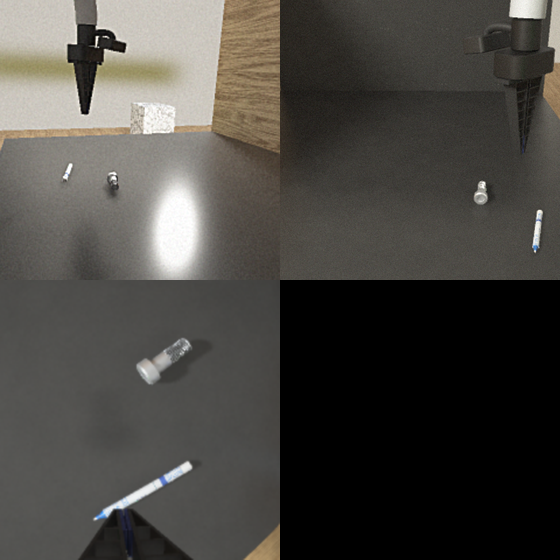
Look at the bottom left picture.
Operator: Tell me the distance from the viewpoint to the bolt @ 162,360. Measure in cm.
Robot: Depth: 26.8cm.
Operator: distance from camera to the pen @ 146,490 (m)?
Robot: About 0.284m from the camera.
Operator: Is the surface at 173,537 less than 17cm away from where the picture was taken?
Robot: No
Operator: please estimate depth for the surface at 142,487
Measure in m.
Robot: Maybe 0.289m.
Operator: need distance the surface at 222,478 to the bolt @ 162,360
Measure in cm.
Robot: roughly 14.4cm
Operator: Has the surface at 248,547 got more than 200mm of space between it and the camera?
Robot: Yes
